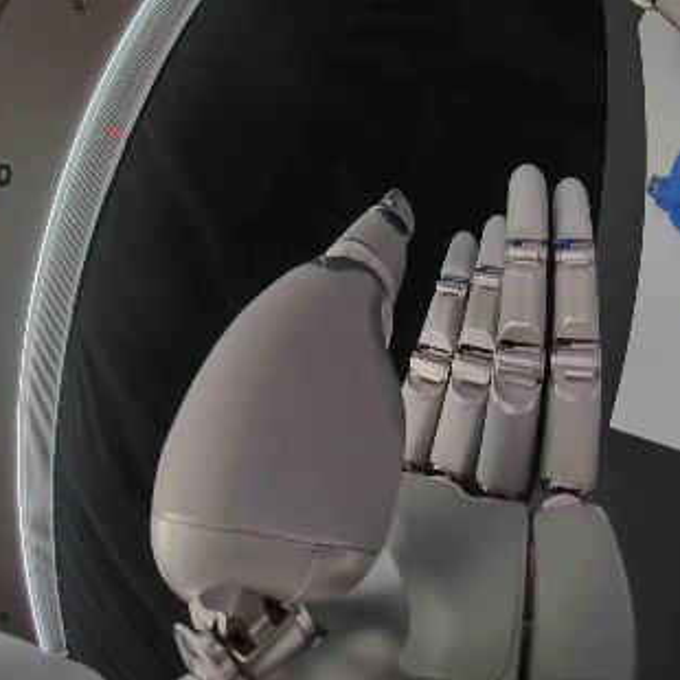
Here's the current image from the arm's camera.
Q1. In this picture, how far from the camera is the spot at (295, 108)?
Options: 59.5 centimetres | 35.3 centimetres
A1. 59.5 centimetres

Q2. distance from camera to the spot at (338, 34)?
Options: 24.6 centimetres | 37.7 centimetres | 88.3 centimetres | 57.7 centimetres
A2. 57.7 centimetres

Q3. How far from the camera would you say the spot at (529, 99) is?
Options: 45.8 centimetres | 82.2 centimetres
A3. 45.8 centimetres

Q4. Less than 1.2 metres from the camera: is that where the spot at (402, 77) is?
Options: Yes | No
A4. Yes

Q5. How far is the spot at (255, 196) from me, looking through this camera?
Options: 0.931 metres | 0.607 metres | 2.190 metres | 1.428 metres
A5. 0.607 metres

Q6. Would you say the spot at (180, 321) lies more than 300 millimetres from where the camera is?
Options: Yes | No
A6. Yes

